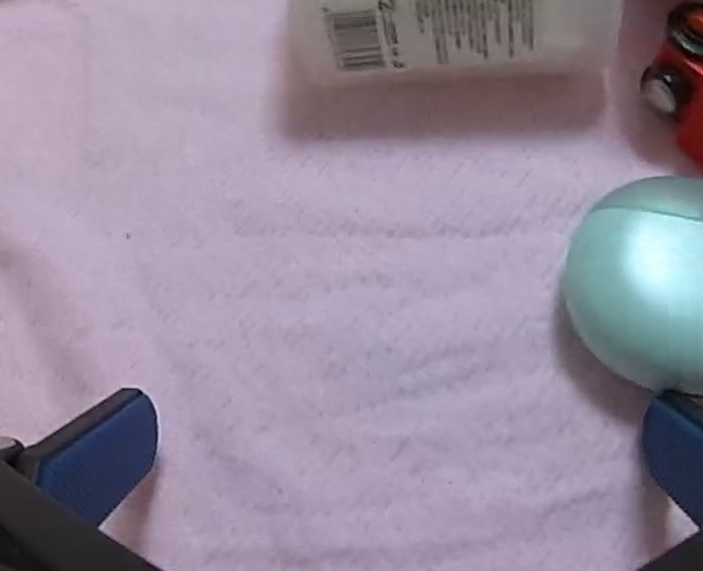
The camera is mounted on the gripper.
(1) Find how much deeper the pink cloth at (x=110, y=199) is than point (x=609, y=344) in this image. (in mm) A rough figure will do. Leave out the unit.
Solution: 50
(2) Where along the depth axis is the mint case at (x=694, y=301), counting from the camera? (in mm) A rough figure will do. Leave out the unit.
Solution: 138
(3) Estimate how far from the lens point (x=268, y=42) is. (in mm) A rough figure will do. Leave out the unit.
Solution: 213
